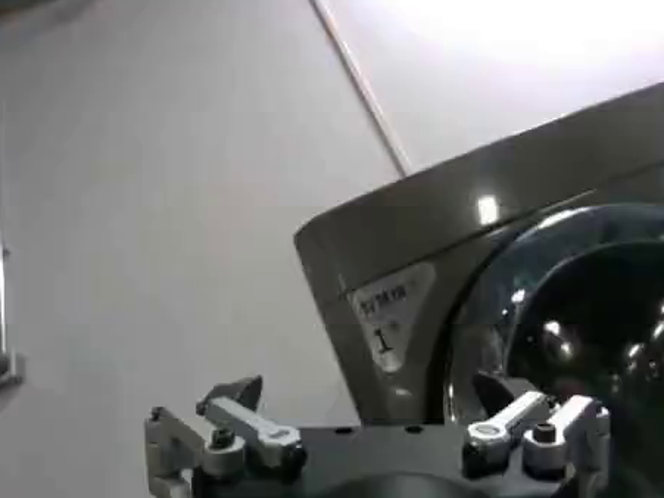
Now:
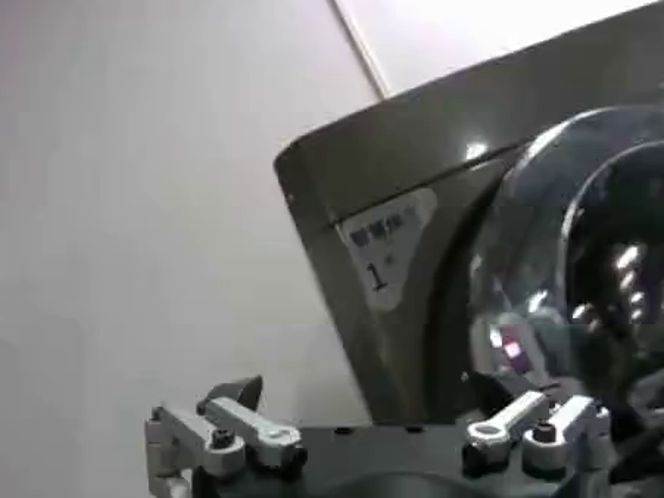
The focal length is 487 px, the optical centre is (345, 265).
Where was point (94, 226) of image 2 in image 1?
[131, 285]
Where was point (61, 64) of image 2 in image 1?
[106, 138]
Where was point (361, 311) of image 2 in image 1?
[369, 371]
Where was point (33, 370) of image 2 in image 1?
[70, 421]
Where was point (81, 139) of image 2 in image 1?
[122, 205]
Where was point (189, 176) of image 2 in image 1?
[218, 238]
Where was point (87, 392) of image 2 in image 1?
[119, 443]
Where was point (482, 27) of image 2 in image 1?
[490, 97]
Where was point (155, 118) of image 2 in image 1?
[189, 185]
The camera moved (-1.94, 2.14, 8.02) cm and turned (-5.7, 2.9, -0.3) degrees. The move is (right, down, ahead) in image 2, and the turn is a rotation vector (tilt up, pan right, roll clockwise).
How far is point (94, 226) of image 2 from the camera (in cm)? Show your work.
In image 1: (131, 285)
Lens distortion: small
With the camera's turn undone = (131, 285) rotated by (5.7, -2.9, 0.3) degrees = (101, 235)
Disparity in y = 235 − 226 = 9 px, too small to triangulate
Depth by eye ≈ 140.9 cm
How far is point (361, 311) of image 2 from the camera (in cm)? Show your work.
In image 1: (369, 371)
Lens distortion: small
With the camera's turn undone = (369, 371) rotated by (5.7, -2.9, 0.3) degrees = (344, 321)
Disparity in x = 344 − 361 = -17 px
Pixels from centre = 344 − 345 = -1 px
Depth = (focal length × move right − pixels from centre × move ahead) ÷ disparity = (487 × (-1.94) − (-1) × 8.02) ÷ (-17) = (-944.78 − (-8.02)) ÷ (-17) = -936.76 ÷ (-17) = 55.1 cm
